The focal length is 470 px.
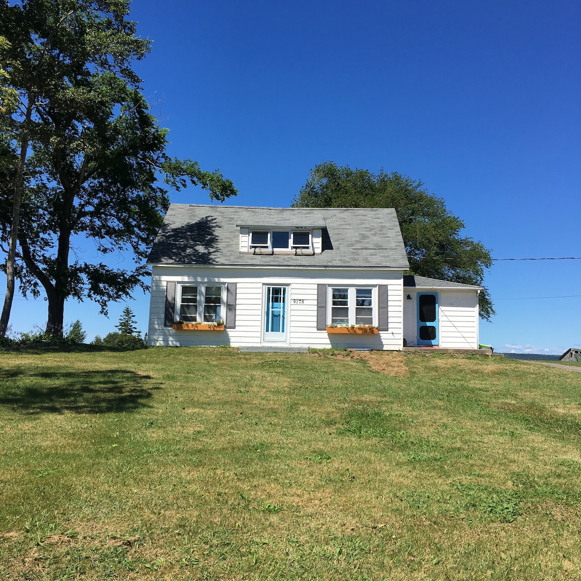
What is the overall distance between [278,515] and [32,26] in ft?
72.7

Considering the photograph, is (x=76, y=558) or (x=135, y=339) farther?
(x=135, y=339)

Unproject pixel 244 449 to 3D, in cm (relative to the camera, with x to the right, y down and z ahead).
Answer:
(-64, 220, 648)

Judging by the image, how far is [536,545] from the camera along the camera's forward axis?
4.23 meters

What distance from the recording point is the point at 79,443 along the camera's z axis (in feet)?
21.3

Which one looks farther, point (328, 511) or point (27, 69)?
point (27, 69)

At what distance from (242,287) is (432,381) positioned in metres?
8.99

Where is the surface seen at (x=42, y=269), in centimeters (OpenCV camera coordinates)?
(-1196, -99, 2256)

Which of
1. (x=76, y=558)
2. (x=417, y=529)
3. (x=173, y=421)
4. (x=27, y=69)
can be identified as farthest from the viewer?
(x=27, y=69)

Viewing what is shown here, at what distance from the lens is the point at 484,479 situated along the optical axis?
18.7 ft

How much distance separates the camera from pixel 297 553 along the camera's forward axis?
386cm

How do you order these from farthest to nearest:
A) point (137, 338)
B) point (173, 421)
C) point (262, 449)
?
point (137, 338) → point (173, 421) → point (262, 449)

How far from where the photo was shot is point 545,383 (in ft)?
43.8

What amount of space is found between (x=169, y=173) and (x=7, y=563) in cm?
2157

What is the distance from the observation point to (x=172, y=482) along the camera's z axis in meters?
5.18

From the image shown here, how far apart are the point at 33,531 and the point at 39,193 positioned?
2183 cm

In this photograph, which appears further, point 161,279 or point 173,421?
point 161,279

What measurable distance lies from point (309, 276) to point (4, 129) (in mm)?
13434

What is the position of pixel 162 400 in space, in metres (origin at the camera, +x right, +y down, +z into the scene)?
(-2.54, 2.20, 9.34)

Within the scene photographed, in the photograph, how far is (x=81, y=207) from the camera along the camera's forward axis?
23719mm

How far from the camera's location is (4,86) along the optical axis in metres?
15.2

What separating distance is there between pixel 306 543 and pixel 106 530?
1752 millimetres

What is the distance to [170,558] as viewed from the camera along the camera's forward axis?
3721mm
